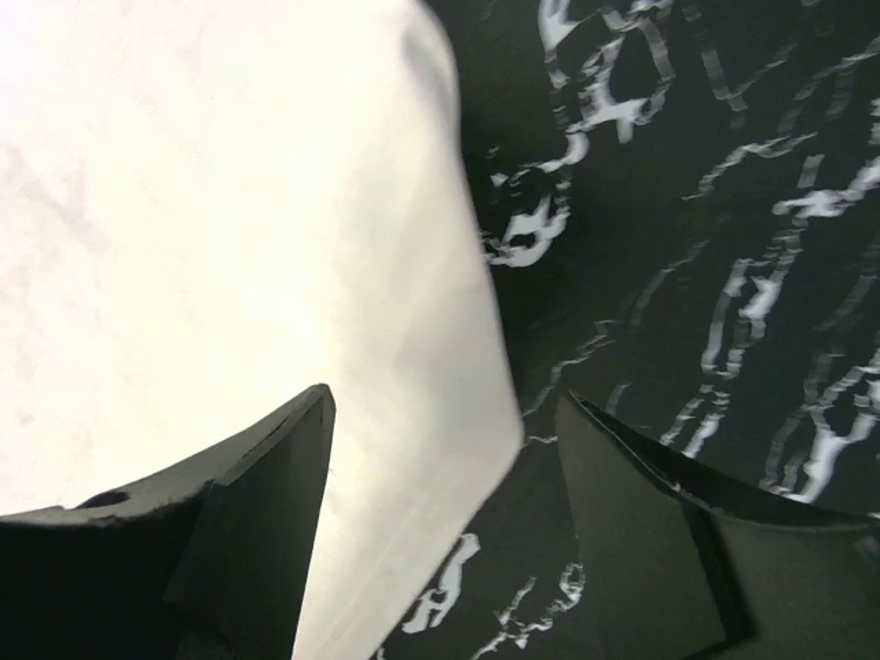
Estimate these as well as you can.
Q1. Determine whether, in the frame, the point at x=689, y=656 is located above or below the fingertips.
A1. Below

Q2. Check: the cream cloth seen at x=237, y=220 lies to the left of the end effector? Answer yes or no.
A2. Yes

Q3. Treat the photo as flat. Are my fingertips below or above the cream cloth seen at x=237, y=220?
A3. Below

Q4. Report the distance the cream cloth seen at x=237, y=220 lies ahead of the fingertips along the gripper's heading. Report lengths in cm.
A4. 7.0

